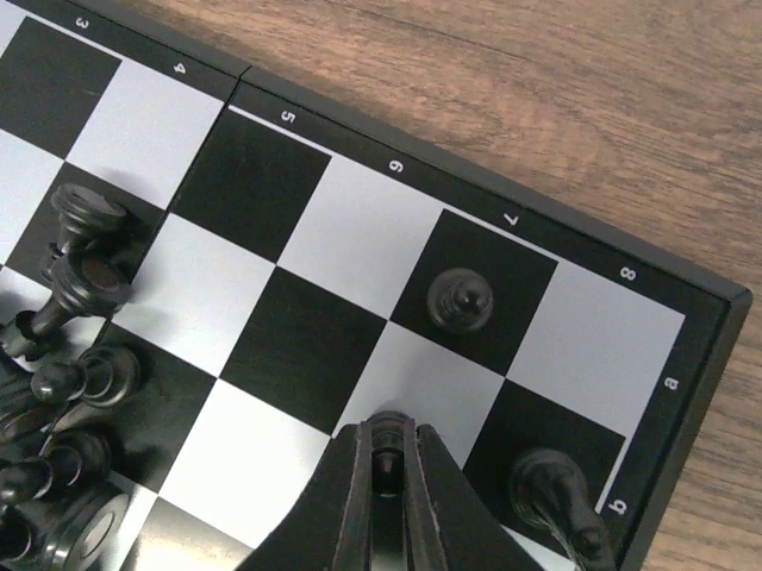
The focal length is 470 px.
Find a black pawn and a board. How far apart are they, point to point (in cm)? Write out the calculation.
Black pawn: at (458, 300), depth ≈ 10.5 cm
Board: at (298, 225), depth ≈ 11.8 cm
Offset across the image ≈ 4.3 cm
Depth offset = 11.8 - 10.5 = 1.3 cm
Straight-line distance = sqrt(offset across the image^2 + depth offset^2) = sqrt(4.3^2 + 1.3^2) = 4.5 cm
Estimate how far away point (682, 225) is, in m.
0.131
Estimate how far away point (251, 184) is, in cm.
12.0
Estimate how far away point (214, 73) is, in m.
0.124
